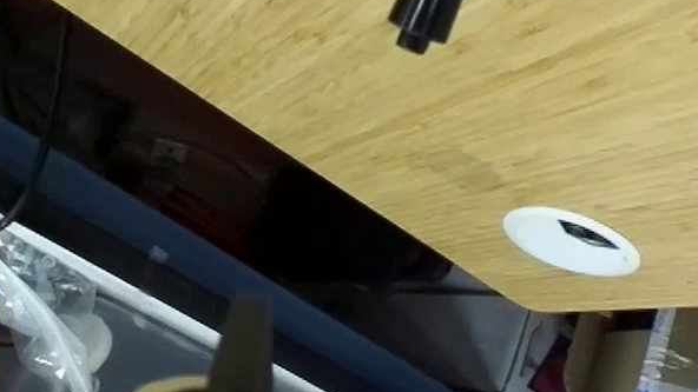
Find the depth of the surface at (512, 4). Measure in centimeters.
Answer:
Approximately 40.1 cm.
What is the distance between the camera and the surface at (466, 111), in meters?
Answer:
Approximately 0.504 m.
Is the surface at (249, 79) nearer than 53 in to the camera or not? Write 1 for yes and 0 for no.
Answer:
1
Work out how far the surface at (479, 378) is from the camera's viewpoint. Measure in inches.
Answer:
That's 46.1 in.
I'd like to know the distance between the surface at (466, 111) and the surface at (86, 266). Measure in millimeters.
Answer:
That's roughly 387 mm.
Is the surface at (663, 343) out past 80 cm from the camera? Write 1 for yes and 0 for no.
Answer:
1
